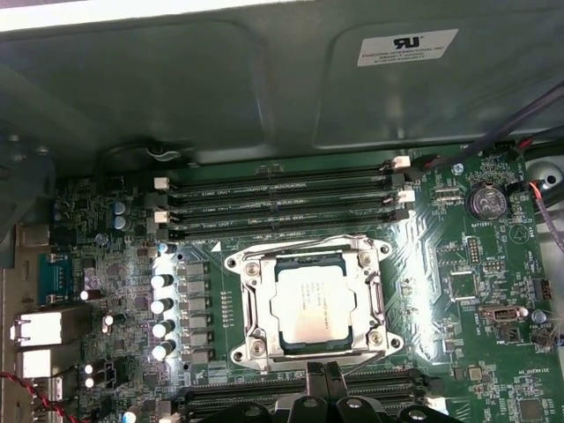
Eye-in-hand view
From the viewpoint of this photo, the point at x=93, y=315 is 21.4 cm away.
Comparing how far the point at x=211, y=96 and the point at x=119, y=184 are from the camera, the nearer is the point at x=211, y=96.
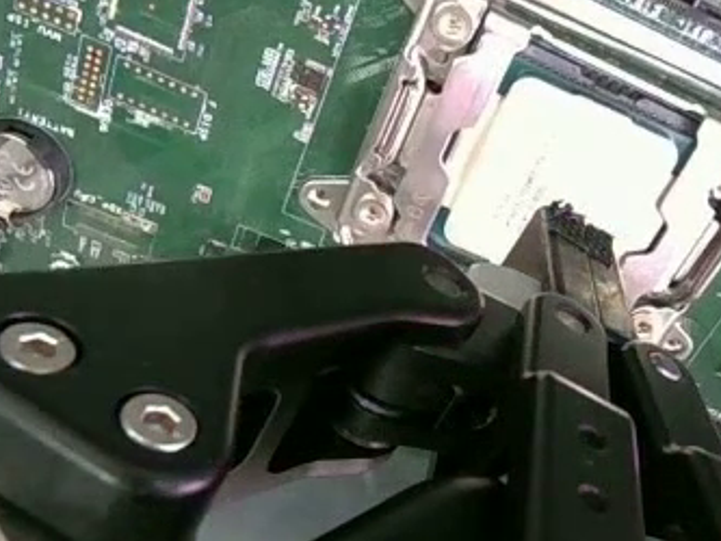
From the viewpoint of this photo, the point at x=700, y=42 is 16.5 cm away.
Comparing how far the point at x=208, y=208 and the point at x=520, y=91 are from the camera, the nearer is the point at x=520, y=91.
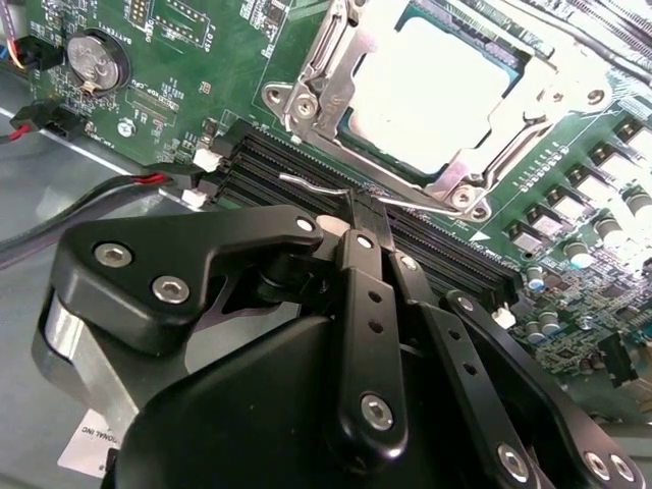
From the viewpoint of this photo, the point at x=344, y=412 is 6.3 cm away.
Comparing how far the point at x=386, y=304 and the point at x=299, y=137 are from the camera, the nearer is the point at x=386, y=304.
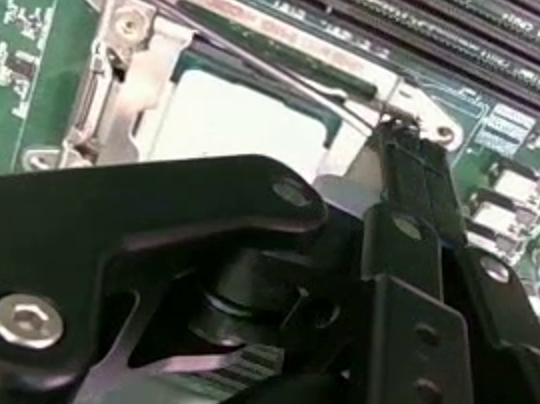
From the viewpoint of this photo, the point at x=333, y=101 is 19.4 cm away.
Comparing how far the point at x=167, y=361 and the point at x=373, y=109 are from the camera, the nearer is the point at x=167, y=361.
